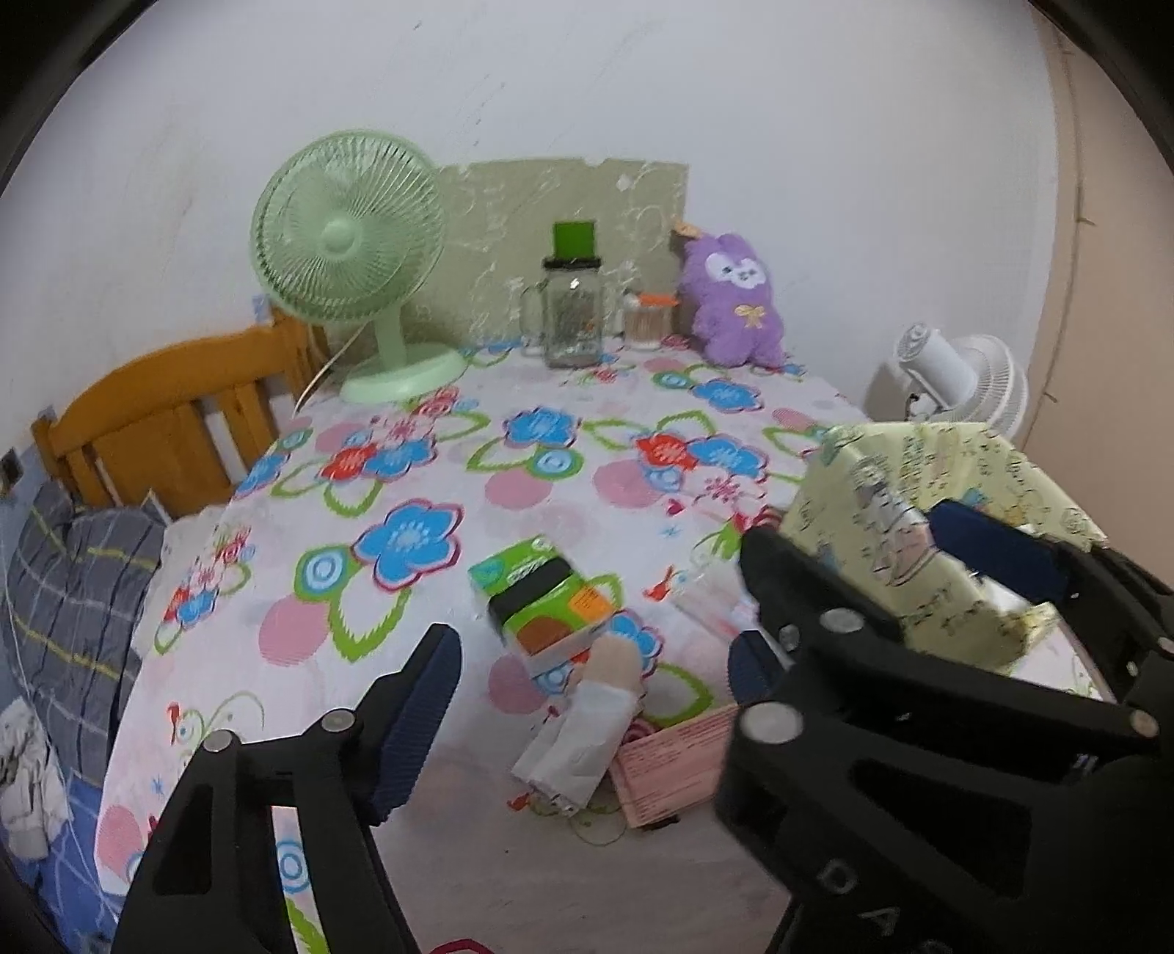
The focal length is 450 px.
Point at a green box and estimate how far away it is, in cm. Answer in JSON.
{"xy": [548, 614], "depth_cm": 22.4}
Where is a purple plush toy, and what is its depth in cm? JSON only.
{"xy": [739, 326], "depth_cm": 53.2}
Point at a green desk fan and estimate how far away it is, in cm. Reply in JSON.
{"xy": [348, 223], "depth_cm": 31.4}
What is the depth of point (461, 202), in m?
0.503
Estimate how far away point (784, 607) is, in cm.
7.9
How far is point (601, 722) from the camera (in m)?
0.184
